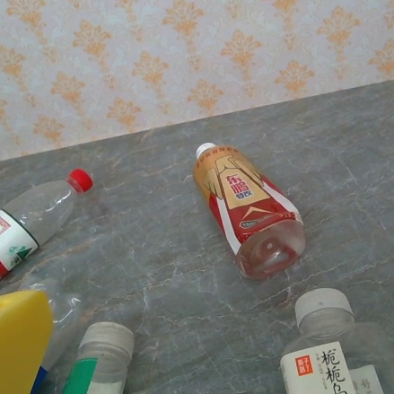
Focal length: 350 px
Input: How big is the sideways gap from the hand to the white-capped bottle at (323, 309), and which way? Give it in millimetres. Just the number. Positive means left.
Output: -69
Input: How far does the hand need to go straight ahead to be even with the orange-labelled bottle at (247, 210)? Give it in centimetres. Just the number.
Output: 19.5
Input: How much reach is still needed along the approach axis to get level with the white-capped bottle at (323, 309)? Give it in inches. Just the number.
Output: 4.3
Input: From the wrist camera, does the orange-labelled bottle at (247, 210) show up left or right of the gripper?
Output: right
